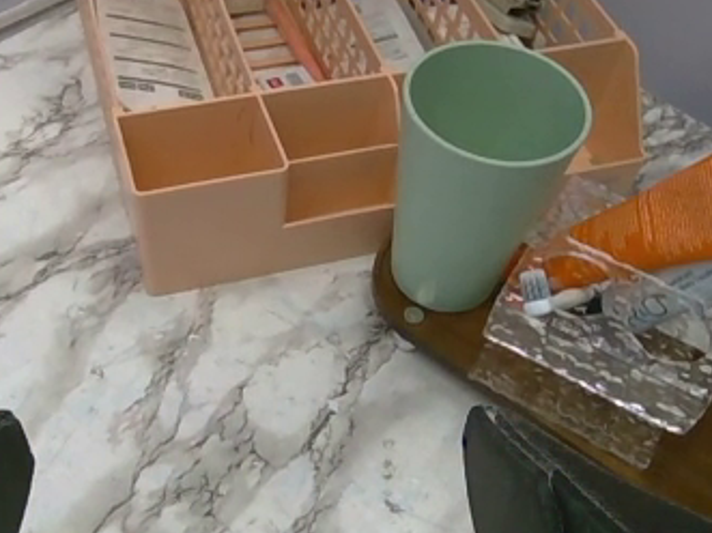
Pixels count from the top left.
Which side of the image is free of the orange tube @ x=691, y=215, left or right? left
From the camera's view, to sweep the orange tube @ x=691, y=215 away from the gripper, do you sweep to the left? no
